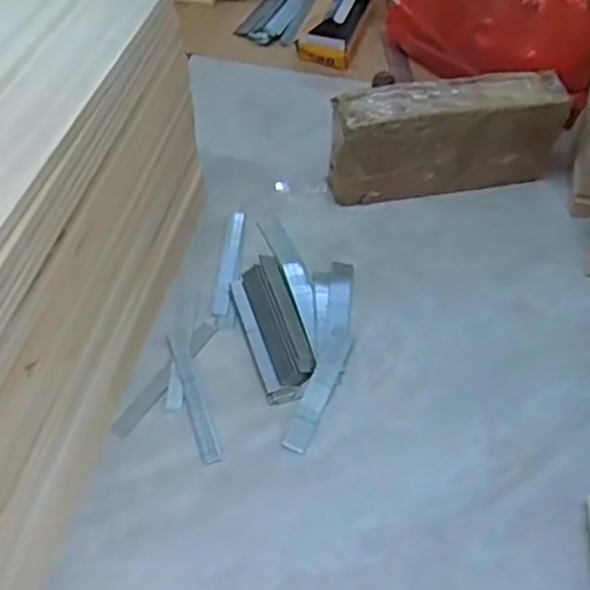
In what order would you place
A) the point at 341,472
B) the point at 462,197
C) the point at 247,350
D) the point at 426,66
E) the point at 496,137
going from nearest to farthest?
the point at 341,472 → the point at 247,350 → the point at 496,137 → the point at 462,197 → the point at 426,66

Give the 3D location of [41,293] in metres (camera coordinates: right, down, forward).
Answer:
(-0.142, -0.001, 0.384)

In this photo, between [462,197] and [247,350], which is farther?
[462,197]

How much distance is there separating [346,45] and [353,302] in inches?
13.24

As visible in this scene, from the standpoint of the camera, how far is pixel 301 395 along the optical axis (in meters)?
0.526

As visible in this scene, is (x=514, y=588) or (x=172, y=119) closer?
(x=514, y=588)

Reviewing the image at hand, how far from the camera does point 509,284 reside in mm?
597

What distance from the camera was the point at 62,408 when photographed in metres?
0.432

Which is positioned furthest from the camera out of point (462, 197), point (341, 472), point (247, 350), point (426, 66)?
point (426, 66)

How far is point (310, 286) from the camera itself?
587 mm

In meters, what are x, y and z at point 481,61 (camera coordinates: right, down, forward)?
(0.189, -0.238, 0.697)

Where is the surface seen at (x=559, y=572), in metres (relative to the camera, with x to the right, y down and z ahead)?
(0.176, 0.185, 0.453)

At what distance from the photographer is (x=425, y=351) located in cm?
54.8

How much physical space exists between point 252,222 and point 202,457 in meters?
0.232

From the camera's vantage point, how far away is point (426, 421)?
515 mm

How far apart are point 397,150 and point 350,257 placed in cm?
10.2

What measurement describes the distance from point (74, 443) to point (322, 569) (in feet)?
0.613

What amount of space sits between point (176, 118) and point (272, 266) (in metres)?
0.146

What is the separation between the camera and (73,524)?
0.466 meters

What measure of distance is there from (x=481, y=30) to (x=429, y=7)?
65 millimetres

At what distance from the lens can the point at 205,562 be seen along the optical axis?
0.452m

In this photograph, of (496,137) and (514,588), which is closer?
(514,588)

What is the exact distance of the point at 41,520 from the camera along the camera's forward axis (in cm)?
43.1
